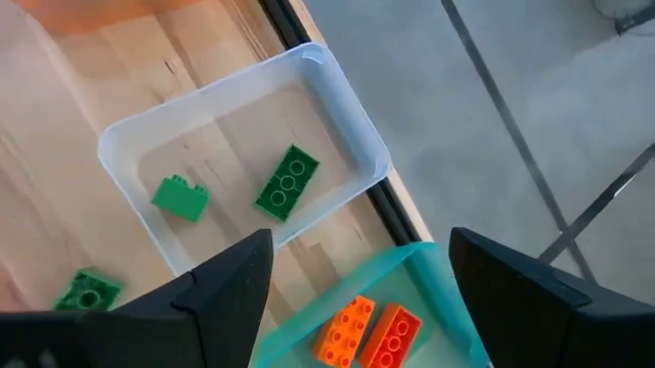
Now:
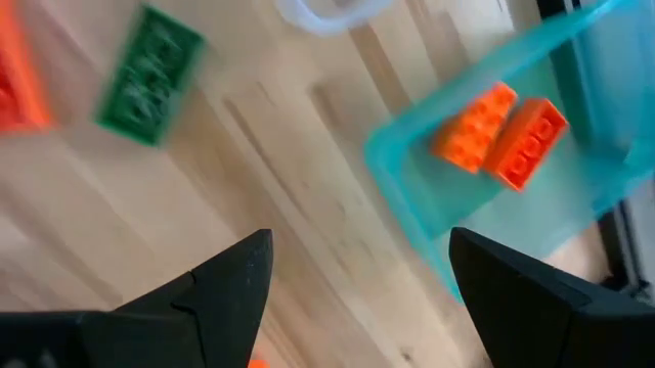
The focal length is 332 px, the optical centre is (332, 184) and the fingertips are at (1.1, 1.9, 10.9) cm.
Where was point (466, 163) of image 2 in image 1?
[338, 364]
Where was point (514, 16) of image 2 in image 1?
[371, 243]
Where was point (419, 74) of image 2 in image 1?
[298, 289]
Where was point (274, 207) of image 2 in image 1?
out of view
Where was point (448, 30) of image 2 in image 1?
[321, 256]
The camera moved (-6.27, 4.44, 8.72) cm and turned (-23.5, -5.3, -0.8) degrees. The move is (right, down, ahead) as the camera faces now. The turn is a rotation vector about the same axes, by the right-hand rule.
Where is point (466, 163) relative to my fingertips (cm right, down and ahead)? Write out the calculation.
Match in image 1: (338, 364)
Lens distortion: small
Corrected for the turn = (338, 364) rotated by (23.5, 5.3, 0.8) degrees = (365, 214)
Disparity in x = 365 - 466 = -101 px
Pixels from centre = 365 - 332 = 33 px
Depth = (focal length * move right - pixels from centre * move ahead) / disparity = (332 * (-6.27) - 33 * 8.72) / (-101) = (-2081.64 - 287.76) / (-101) = -2369.4 / (-101) = 23.5 cm
Right of the camera = (x - centre x) * depth / focal length = (466 - 332) * 23.5 / 332 = 9.5 cm
Down from the camera = (y - centre y) * depth / focal length = (163 - 184) * 23.5 / 332 = -1.5 cm
From the fingertips = (right, down, depth) - fingertips = (9.5, -1.5, 23.5) - (1.1, 1.9, 10.9) = (8.4, -3.4, 12.6) cm
Would the fingertips close on that exact spot? no
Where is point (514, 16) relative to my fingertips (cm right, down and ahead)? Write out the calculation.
Match in image 1: (371, 243)
Lens distortion: small
Corrected for the turn = (371, 243) rotated by (23.5, 5.3, 0.8) degrees = (404, 105)
Disparity in x = 404 - 514 = -110 px
Pixels from centre = 404 - 332 = 72 px
Depth = (focal length * move right - pixels from centre * move ahead) / disparity = (332 * (-6.27) - 72 * 8.72) / (-110) = (-2081.64 - 627.84) / (-110) = -2709.48 / (-110) = 24.6 cm
Right of the camera ~ 13.6 cm
Down from the camera ~ -12.6 cm
From the fingertips = (right, down, depth) - fingertips = (13.6, -12.6, 24.6) - (1.1, 1.9, 10.9) = (12.5, -14.5, 13.7) cm
Would the fingertips close on that exact spot? no
